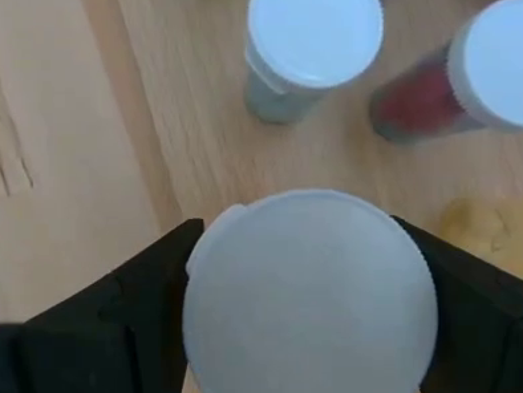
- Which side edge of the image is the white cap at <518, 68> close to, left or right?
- right
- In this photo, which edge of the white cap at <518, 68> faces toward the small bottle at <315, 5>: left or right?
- left
